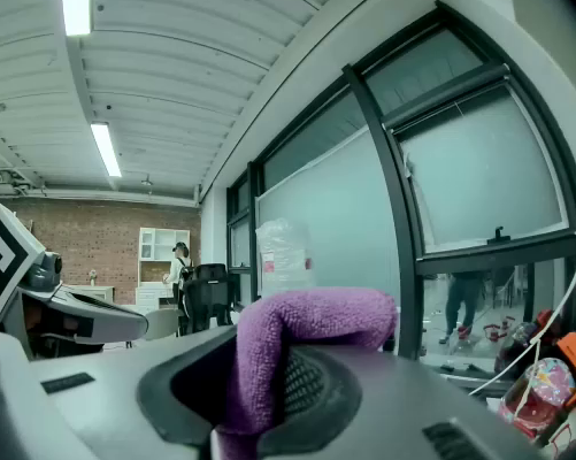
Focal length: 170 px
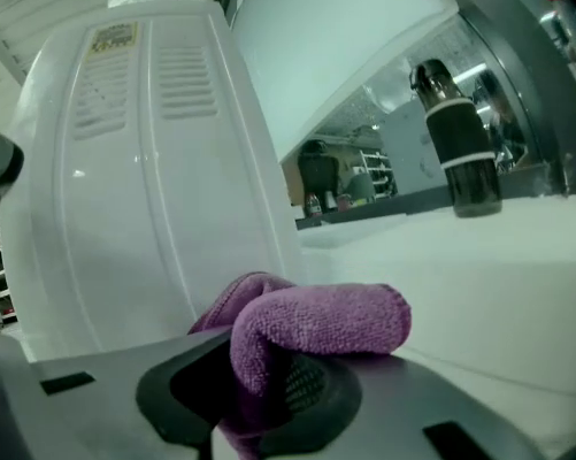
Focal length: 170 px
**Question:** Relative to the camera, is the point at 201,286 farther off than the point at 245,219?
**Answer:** Nope.

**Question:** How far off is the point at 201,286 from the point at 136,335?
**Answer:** 6.7 centimeters.

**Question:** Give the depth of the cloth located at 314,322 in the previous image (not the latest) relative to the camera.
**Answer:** 7.7 centimeters.

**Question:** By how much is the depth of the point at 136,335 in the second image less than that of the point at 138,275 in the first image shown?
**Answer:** 240.7 centimeters.

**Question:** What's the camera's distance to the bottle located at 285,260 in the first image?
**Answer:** 79.2 centimeters.

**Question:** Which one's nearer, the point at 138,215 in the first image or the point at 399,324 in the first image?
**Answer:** The point at 399,324 in the first image.

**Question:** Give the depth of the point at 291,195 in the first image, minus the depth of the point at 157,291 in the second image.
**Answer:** 167.7 centimeters.

